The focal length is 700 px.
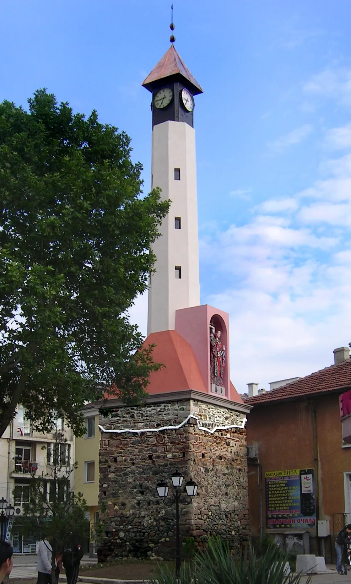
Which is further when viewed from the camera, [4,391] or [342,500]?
[342,500]

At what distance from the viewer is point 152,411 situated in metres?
23.8

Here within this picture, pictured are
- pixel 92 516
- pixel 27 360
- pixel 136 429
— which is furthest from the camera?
pixel 92 516

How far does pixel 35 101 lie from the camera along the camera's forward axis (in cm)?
1791

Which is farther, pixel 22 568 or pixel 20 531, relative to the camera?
pixel 22 568

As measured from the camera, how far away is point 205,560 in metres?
8.02

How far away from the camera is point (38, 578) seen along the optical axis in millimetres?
12508

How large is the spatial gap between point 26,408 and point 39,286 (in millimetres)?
5233

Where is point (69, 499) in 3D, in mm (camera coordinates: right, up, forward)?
(-2451, -4824, 16203)

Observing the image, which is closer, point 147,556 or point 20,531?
point 20,531

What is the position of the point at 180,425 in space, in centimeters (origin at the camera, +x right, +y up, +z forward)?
(16, -440, 2303)

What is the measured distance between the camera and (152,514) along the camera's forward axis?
2286 centimetres

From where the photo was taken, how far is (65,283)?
56.4ft

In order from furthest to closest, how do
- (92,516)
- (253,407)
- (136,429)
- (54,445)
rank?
(92,516), (253,407), (136,429), (54,445)

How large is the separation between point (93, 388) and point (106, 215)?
4351 mm

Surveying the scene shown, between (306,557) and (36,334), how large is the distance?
385 inches

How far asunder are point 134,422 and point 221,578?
16.7 m

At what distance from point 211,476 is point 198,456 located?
1001mm

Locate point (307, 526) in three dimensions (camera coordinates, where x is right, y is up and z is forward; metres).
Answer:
(4.76, -8.44, 25.12)

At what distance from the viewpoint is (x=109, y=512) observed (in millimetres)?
23750

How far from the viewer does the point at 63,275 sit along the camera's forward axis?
16.4m

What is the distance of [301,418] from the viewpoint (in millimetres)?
26469

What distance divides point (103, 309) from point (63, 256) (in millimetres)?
1606
